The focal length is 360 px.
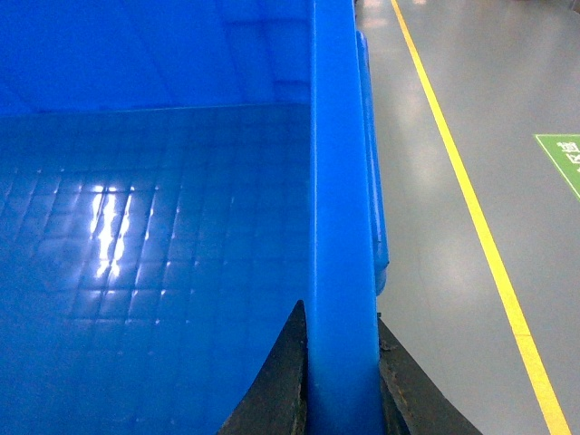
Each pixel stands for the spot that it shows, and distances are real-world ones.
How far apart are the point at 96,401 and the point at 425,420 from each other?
0.764ft

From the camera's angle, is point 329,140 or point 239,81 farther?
point 239,81

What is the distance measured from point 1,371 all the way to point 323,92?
0.275 metres

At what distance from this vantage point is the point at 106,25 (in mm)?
249

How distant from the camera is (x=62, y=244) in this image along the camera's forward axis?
28.1 centimetres

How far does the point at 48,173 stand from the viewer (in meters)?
0.311

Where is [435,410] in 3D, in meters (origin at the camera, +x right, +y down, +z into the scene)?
(0.024, 0.033, 0.063)

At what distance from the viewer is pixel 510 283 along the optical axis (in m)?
1.289

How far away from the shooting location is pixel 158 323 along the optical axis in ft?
0.800

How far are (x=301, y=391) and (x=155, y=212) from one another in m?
0.248

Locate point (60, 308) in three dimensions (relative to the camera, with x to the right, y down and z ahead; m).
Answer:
(-0.169, 0.059, 0.256)

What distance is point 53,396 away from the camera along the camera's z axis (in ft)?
0.750

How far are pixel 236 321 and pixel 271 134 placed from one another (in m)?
0.154

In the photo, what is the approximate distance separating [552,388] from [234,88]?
1.274m

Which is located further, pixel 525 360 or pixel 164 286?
pixel 525 360

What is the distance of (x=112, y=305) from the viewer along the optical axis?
253 mm

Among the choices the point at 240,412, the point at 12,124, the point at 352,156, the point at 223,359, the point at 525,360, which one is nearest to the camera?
the point at 240,412

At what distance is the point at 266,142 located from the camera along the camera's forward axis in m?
0.300

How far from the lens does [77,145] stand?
321 mm

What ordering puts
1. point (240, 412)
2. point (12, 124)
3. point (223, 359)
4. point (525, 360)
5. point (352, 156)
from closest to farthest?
point (240, 412) → point (352, 156) → point (223, 359) → point (12, 124) → point (525, 360)

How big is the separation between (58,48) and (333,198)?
285 millimetres

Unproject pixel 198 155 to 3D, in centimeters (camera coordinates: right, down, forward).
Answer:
(-8.3, -5.9, 30.4)

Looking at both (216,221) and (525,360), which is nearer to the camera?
(216,221)
